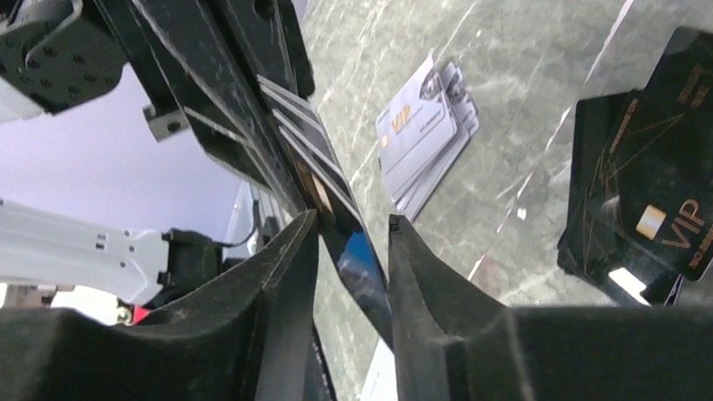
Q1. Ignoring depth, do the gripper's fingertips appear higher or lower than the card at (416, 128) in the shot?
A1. lower

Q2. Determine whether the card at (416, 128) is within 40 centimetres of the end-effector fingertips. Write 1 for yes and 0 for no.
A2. 1

